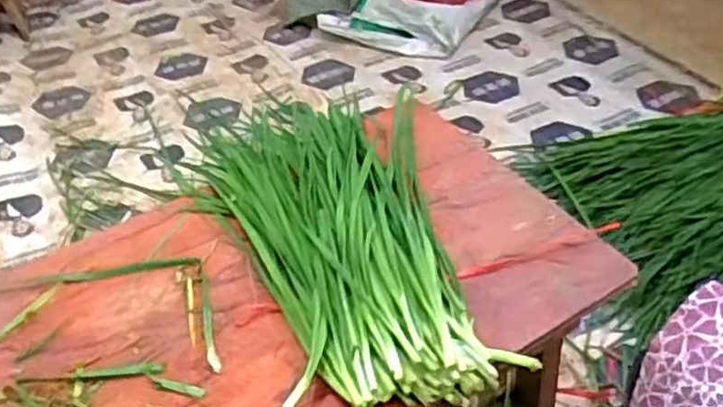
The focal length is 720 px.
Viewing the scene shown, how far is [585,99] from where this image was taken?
1621mm

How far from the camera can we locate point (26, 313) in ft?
2.36

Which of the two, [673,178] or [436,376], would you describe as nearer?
[436,376]

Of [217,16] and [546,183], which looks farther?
[217,16]

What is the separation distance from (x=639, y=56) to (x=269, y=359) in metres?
1.41

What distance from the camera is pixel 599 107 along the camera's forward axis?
156.8cm

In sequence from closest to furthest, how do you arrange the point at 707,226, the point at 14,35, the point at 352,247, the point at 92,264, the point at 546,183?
the point at 352,247 → the point at 92,264 → the point at 707,226 → the point at 546,183 → the point at 14,35

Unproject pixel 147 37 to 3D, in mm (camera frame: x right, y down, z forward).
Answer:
(-639, -495, 2117)

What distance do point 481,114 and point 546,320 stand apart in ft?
3.26

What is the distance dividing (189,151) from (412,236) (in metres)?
1.01

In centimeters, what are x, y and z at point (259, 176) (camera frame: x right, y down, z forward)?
(-12.0, -3.3, 84.2)

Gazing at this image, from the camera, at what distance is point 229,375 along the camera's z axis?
662 mm

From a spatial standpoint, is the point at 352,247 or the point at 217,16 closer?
the point at 352,247

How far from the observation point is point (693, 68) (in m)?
1.69

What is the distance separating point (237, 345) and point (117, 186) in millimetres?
918

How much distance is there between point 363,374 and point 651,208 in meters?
0.77

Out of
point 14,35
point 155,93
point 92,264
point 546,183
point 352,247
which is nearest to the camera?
point 352,247

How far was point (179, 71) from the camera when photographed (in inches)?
76.42

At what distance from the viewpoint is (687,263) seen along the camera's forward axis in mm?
1129

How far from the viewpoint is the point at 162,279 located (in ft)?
2.47

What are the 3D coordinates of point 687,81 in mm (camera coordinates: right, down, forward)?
(740, -279, 1628)

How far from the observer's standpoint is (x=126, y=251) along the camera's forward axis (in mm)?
807

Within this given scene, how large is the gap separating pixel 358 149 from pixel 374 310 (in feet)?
0.90
